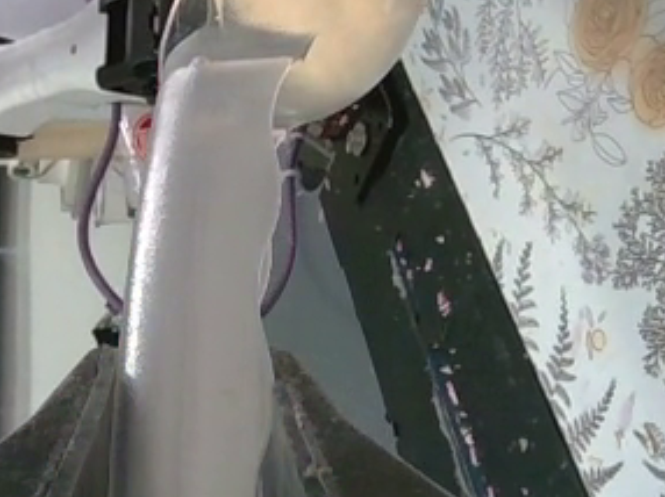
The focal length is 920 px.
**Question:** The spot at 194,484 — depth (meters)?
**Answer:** I'd say 0.120 m.

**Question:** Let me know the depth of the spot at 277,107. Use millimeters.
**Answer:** Looks like 159 mm.

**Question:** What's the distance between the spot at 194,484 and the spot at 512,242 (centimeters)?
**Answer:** Roughly 29.0 cm.

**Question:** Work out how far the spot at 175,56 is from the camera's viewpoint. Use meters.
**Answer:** Its depth is about 0.154 m.

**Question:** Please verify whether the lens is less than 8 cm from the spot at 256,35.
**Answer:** nope

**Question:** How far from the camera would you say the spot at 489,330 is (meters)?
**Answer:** Close to 0.413 m.

